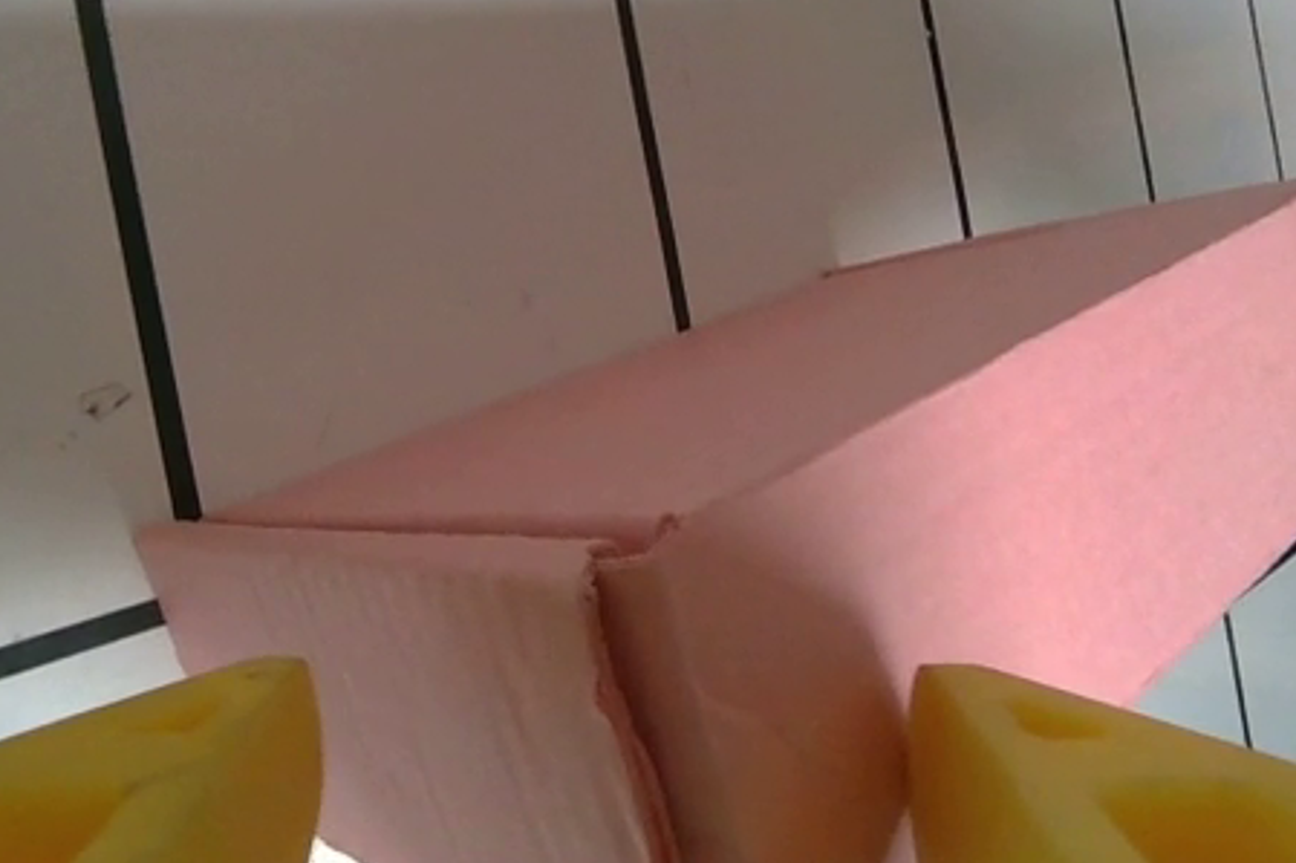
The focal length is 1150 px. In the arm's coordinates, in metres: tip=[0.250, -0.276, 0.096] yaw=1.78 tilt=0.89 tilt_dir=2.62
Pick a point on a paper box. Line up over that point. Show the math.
Paper box: pixel (613, 621)
Spot straight below the gripper: (609, 719)
Offset right in the picture ≈ -0.009 m
Offset up in the picture ≈ 0.009 m
Picture right, in the arm's axes = (cos(yaw), sin(yaw)) = (cos(1.78), sin(1.78)) = (-0.208, 0.978)
Picture up, in the arm's axes = (-sin(yaw), cos(yaw)) = (-0.978, -0.208)
Move = offset right * picture right + offset up * picture up = -0.009 * (-0.208, 0.978) + 0.009 * (-0.978, -0.208) = (-0.007, -0.011) m
New position = tip + move = (0.250, -0.276) + (-0.007, -0.011) = (0.243, -0.287) m
Length of the move = sqrt((-0.007)^2 + (-0.011)^2) = 0.013 m
Lined up already (within 0.02 m)? 0.013 < 0.02, so yes
